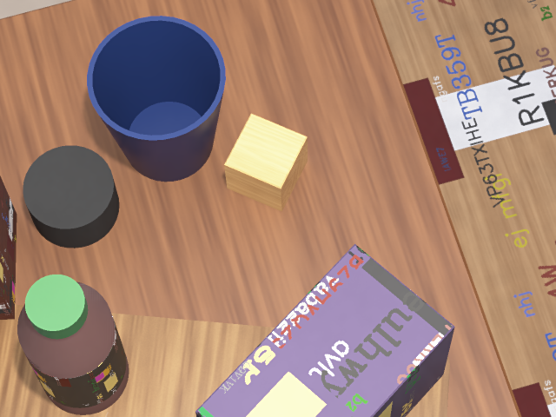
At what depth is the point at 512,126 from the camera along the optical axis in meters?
1.951

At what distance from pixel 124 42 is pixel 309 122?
12.8 centimetres

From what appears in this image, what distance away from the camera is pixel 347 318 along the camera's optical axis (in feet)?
2.867

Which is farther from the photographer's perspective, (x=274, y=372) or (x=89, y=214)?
(x=89, y=214)

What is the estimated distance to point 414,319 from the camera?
2.864 ft

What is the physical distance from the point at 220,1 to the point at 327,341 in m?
0.272

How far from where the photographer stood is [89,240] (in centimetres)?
98.0

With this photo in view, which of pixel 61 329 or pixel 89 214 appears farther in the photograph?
pixel 89 214

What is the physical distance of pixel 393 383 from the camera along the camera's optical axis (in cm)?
86.0

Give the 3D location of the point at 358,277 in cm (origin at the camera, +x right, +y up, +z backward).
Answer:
(4.2, -3.6, -88.2)

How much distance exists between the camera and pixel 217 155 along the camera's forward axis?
39.67 inches

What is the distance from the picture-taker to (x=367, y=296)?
87.8cm

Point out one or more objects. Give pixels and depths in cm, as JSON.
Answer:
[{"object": "cylinder", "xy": [71, 196], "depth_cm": 96.6}, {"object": "block", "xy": [266, 162], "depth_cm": 96.6}]

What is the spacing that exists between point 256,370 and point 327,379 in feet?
0.120

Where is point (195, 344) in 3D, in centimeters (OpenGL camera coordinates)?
(-4.7, -7.7, -96.2)

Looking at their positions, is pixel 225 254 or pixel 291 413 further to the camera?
pixel 225 254

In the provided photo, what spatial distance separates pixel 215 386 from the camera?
3.124 feet

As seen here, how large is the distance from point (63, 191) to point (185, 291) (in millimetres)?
90
